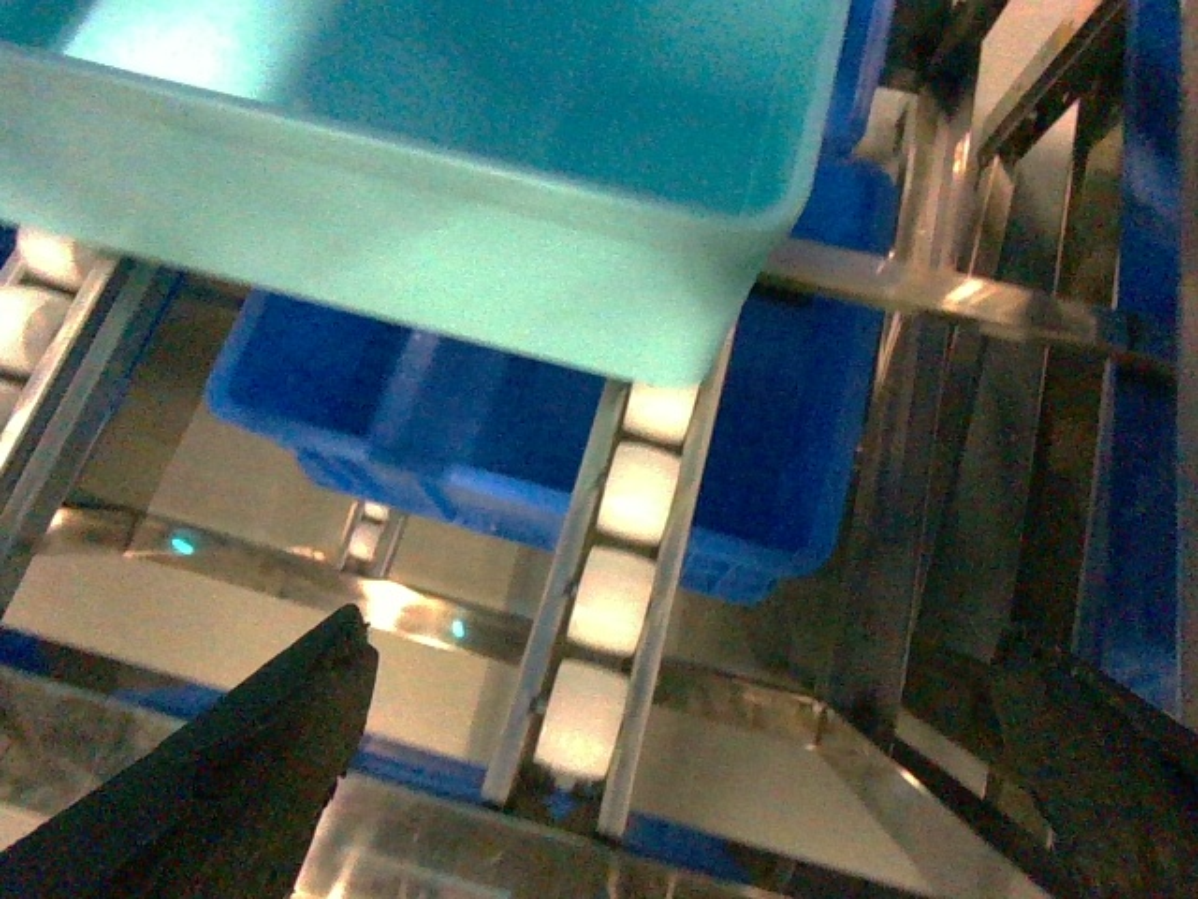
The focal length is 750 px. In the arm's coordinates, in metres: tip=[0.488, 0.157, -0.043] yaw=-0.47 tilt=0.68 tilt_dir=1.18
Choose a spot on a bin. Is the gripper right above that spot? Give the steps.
Bin: at (452, 169)
Spot straight below the gripper: (676, 601)
Gap right in the image ≈ -0.042 m
Gap up in the image ≈ 0.081 m
Image right, in the arm's axes = (cos(yaw), sin(yaw)) = (cos(-0.47), sin(-0.47)) = (0.892, -0.453)
Image up, in the arm's axes = (-sin(yaw), cos(yaw)) = (0.453, 0.892)
Move = gap right × image right + gap up × image up = -0.042 × (0.892, -0.453) + 0.081 × (0.453, 0.892) = (-0.001, 0.091) m
Goal = tip + move = (0.488, 0.157) + (-0.001, 0.091) = (0.487, 0.248) m
Length of the move = √((-0.001)² + 0.091²) = 0.091 m
Lined up (within 0.02 m)? 0.091 ≥ 0.02, so no
